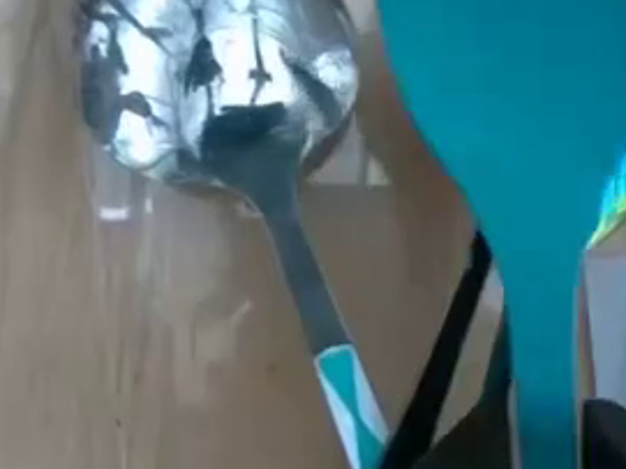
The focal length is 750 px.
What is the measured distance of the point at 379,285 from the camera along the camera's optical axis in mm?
133

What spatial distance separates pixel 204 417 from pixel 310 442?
0.061 ft

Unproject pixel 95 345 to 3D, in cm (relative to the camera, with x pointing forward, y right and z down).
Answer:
(13.3, -3.5, 1.9)

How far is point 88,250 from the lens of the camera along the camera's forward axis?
0.439ft

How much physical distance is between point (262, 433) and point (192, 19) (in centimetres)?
6.9

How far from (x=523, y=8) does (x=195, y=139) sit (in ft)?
0.177

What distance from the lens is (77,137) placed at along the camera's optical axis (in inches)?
5.30

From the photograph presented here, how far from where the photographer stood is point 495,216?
0.305 feet

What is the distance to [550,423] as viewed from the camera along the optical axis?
8.9 cm

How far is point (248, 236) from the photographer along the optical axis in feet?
0.438

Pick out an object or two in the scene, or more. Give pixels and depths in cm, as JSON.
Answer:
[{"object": "silver spoon", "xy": [211, 77], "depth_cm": 12.1}, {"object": "teal spoon", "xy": [523, 88], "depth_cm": 9.1}]

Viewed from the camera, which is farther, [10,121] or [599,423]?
[10,121]

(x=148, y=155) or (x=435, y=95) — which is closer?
(x=435, y=95)

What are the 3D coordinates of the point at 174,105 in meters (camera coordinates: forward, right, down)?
(0.120, -0.020, -0.019)

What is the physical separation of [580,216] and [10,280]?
0.305 ft

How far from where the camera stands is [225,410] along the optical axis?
0.436 feet

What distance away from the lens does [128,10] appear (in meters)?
0.126

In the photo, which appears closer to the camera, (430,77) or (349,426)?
(430,77)
